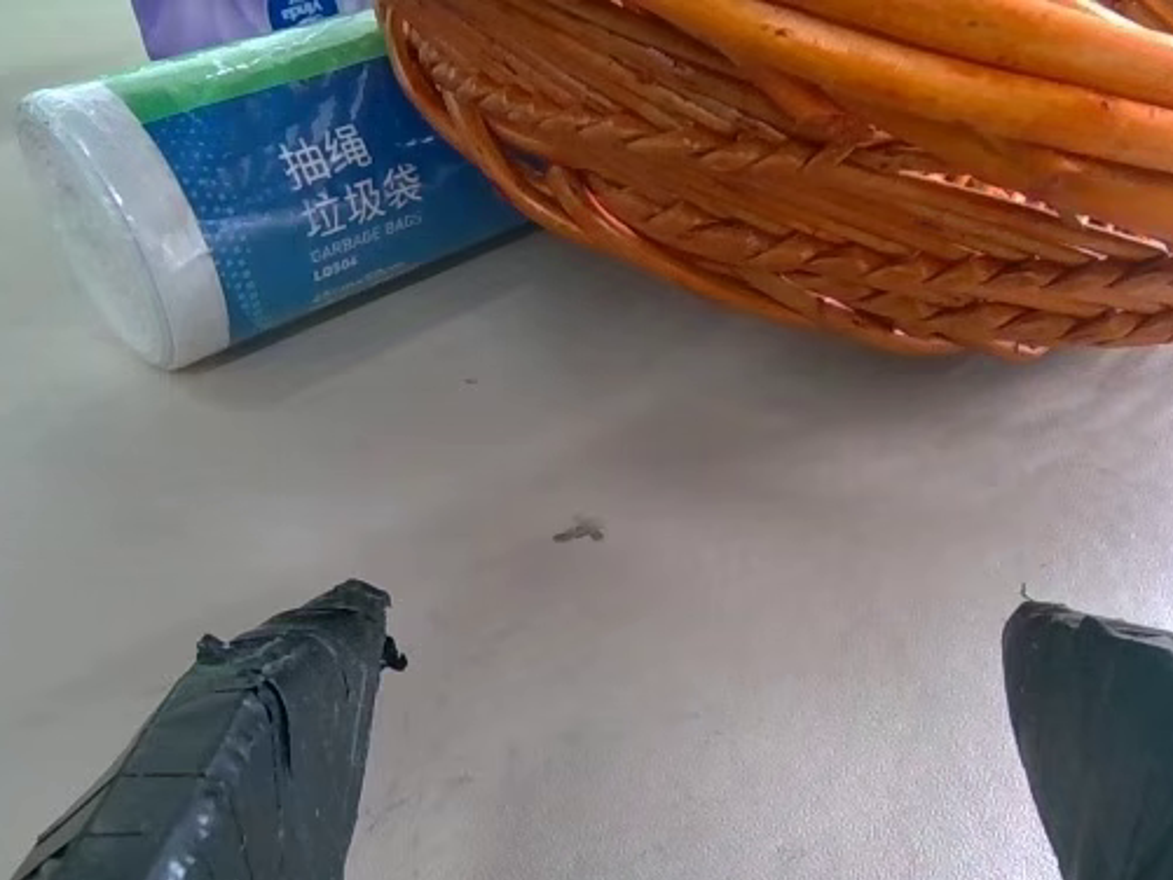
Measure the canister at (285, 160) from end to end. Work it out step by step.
True span: about 7.9 cm
Endpoints: (64, 253), (412, 108)
Apparent span = sqrt((412 - 64)^2 + (253 - 108)^2) = 377 px
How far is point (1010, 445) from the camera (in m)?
0.177
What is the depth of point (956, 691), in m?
0.140
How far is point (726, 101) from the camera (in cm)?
12.8
